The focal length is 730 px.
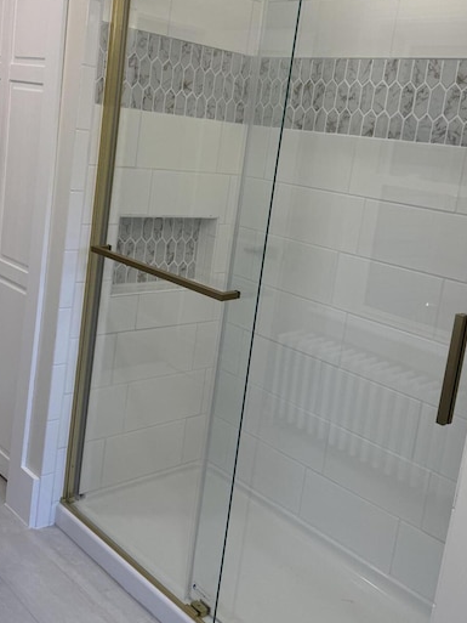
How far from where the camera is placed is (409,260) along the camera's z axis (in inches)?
86.1

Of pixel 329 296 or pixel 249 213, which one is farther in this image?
pixel 329 296

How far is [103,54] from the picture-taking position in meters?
2.34

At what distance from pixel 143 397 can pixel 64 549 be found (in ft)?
2.04

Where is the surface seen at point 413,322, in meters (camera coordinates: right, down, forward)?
(0.54, 0.03, 2.23)

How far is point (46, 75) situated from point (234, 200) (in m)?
0.89

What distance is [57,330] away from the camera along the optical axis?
8.22 ft

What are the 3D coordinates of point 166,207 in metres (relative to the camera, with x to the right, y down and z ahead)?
(-0.21, -0.33, 2.29)

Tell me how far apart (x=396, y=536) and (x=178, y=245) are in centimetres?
113

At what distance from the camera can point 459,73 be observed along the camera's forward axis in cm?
205

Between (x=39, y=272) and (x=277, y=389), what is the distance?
0.94 meters

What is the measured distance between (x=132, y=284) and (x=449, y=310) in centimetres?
99

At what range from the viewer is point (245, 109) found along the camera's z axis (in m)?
2.05

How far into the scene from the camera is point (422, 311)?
2187mm

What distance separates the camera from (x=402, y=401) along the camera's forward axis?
7.67 ft

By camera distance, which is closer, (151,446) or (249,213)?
(249,213)

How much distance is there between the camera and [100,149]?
95.0 inches

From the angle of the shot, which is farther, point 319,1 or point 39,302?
point 39,302

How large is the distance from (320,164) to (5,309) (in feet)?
4.41

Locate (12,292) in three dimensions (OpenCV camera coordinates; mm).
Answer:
(-855, -75, 2789)

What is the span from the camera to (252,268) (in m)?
2.03
